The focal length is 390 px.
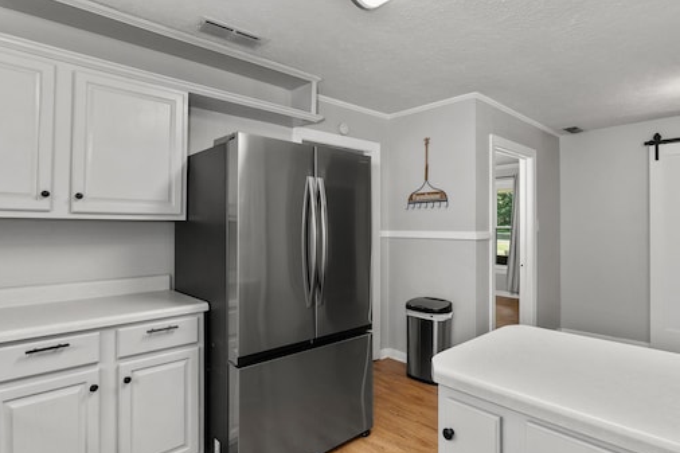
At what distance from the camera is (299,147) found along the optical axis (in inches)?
83.9

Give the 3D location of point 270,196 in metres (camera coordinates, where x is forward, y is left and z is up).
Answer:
(2.04, 0.35, 0.15)

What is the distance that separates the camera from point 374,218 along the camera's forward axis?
3797 millimetres

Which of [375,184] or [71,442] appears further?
[375,184]

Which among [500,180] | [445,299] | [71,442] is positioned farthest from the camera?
[500,180]

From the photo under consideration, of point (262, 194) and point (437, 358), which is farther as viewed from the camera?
point (262, 194)

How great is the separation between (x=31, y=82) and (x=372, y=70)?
76.6 inches

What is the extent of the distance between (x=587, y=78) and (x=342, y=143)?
2.05 meters

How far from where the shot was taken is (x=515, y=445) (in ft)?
3.36

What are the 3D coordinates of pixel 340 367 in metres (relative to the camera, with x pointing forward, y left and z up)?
(2.34, -0.01, -0.86)

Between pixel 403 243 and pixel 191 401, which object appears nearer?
pixel 191 401

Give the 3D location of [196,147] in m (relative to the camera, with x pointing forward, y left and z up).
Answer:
(2.63, 0.93, 0.52)

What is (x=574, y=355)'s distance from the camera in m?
1.28

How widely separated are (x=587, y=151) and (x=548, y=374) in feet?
13.9

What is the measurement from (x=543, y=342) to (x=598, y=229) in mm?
3672

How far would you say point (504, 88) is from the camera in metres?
3.10

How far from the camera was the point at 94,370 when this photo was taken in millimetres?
1827

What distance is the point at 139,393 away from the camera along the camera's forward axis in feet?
6.37

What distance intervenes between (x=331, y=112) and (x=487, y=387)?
2.87 meters

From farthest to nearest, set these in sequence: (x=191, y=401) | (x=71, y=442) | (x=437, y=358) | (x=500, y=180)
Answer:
(x=500, y=180), (x=191, y=401), (x=71, y=442), (x=437, y=358)

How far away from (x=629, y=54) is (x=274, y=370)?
2.96 m

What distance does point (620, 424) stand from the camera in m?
0.84

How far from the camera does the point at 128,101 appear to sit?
212cm
